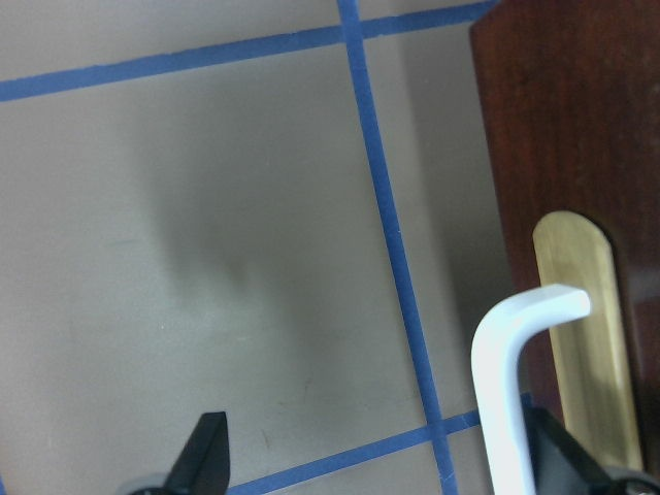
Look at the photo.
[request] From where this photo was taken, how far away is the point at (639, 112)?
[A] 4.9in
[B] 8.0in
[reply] A
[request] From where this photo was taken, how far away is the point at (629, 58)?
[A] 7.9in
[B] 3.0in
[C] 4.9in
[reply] C
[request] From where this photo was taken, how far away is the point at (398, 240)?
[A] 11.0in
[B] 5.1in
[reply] A
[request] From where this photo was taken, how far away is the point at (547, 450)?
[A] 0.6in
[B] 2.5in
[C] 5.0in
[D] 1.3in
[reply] C
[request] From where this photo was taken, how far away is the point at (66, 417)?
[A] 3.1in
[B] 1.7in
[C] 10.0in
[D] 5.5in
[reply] C
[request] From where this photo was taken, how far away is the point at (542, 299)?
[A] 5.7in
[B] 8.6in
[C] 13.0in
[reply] A
